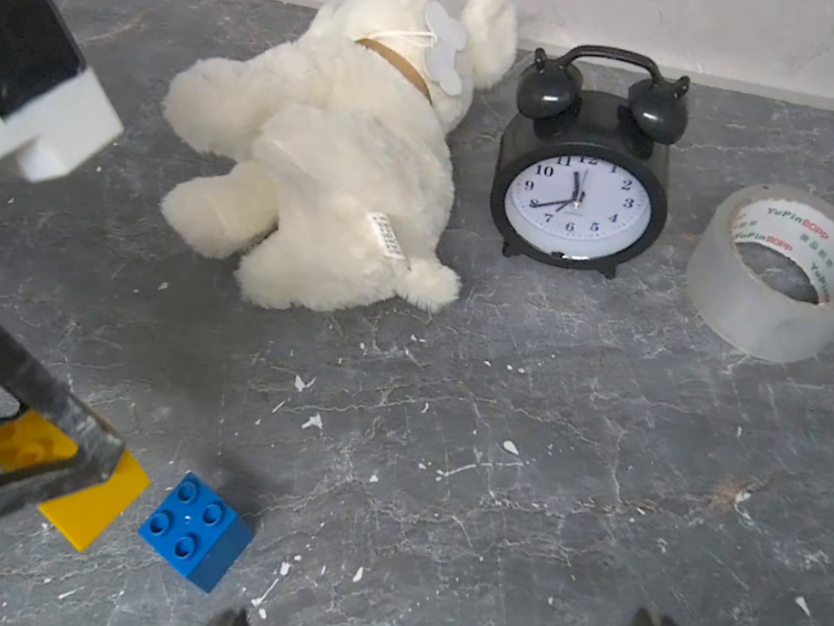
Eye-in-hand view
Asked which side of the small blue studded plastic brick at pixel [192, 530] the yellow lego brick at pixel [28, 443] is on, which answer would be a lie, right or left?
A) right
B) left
A

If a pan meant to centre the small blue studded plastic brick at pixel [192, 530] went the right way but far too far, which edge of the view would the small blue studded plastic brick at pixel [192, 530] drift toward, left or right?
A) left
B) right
B

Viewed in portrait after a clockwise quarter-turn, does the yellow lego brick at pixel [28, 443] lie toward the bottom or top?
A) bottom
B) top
B

